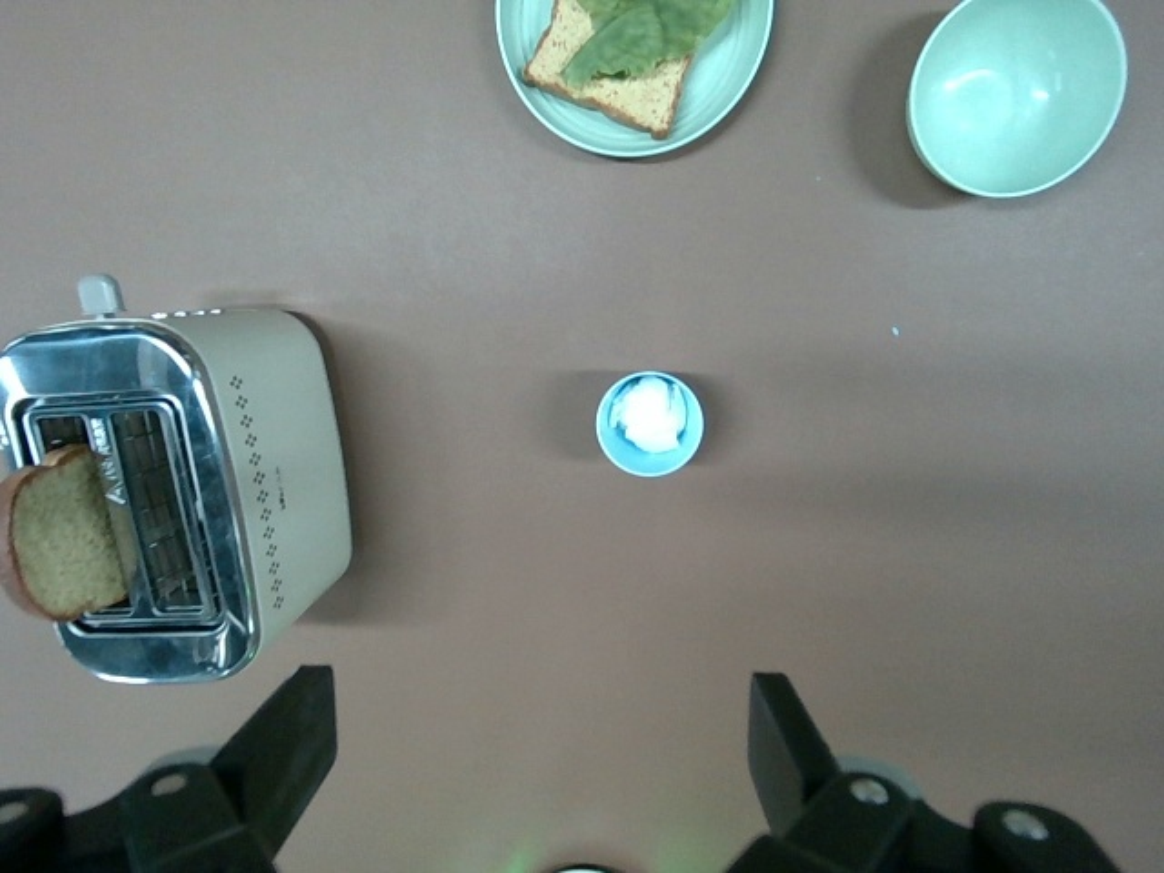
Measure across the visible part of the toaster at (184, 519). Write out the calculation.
Actual size ≈ 25.5 cm
Edges: (146, 317), (214, 678)
Size in pixels = √((214 - 146)² + (678 - 317)²) = 367 px
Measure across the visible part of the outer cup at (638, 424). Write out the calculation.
Actual size ≈ 8.0 cm
Edges: (597, 424), (702, 424)
Size in pixels = 702 - 597 = 105 px
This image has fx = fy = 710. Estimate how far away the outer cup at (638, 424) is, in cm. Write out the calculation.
Distance from the camera = focal length · actual size / size in pixels = 710 · 8.0 / 105 = 54.1 cm
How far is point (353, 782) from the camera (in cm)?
70.7
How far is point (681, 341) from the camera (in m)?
0.574
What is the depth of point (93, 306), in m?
0.488
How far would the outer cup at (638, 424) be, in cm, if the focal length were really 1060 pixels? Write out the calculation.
Distance from the camera = focal length · actual size / size in pixels = 1060 · 8.0 / 105 = 80.8 cm
